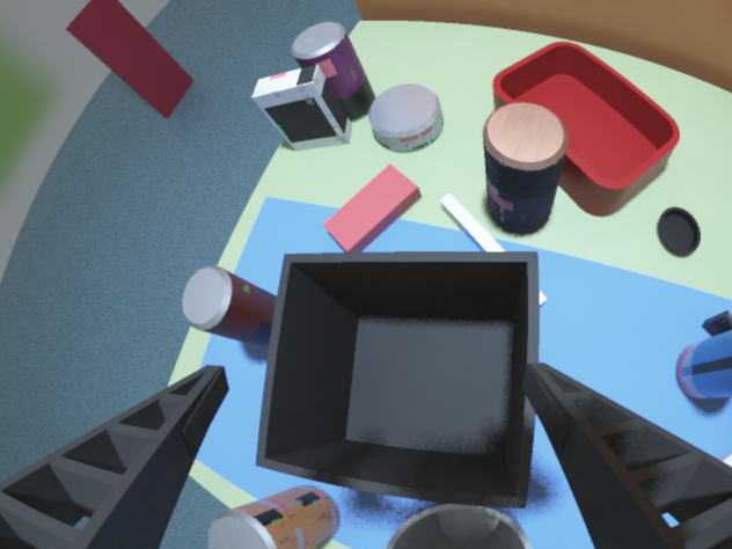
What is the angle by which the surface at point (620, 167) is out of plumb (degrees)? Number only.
90
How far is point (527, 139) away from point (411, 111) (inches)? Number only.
7.2
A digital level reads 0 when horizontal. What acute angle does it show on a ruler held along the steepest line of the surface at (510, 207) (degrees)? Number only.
90
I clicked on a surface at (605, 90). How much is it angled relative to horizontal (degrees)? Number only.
90
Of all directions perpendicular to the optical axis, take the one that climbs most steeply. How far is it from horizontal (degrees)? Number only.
26
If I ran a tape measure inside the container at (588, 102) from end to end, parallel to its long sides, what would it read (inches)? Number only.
6.6
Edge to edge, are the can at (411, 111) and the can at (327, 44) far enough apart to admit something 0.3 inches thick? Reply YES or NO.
YES.
